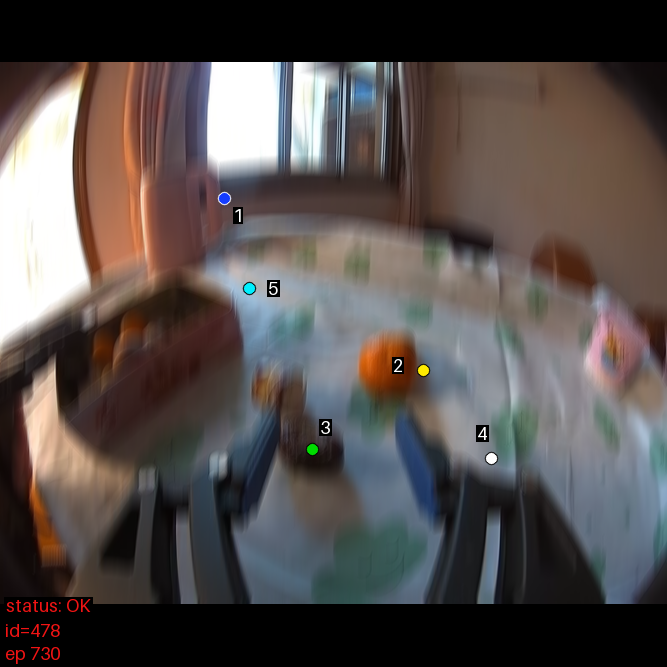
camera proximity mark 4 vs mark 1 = mark 4
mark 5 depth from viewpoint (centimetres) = 35.0
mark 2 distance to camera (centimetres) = 22.0
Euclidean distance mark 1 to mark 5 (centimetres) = 104.5
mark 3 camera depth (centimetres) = 13.3
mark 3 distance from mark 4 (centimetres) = 12.5
